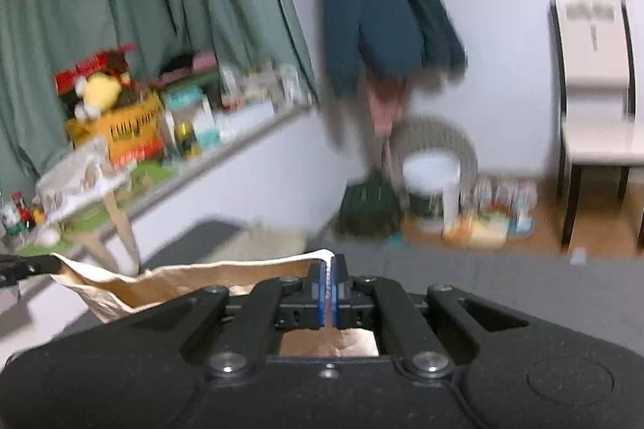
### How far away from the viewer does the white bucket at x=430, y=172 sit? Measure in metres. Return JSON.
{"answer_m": 1.38}

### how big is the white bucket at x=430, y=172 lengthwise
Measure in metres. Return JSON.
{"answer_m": 0.37}

